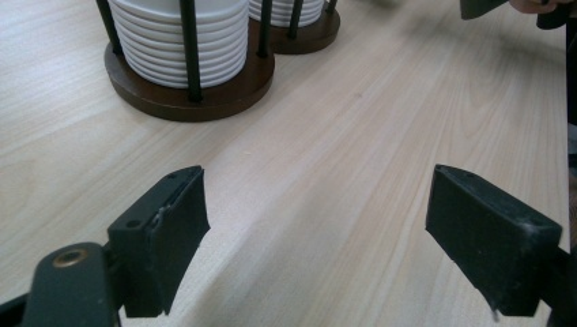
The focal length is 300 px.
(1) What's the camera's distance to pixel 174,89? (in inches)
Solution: around 6.7 inches
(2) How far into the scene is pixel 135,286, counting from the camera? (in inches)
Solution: around 2.6 inches
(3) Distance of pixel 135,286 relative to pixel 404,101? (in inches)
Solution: around 8.4 inches
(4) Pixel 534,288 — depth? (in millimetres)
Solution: around 64 millimetres
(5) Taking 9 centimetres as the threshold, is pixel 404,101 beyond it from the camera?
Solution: yep
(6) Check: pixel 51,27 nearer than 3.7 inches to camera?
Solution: nope
